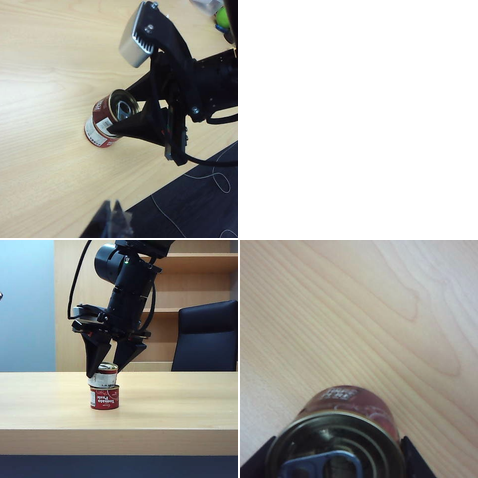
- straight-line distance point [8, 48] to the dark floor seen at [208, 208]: 1366 mm
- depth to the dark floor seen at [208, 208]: 1325 mm
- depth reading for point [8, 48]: 344 mm
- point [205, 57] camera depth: 695 mm
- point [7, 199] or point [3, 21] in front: Point [7, 199]
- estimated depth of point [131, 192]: 328 mm
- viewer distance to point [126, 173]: 340 mm
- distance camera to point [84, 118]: 351 mm
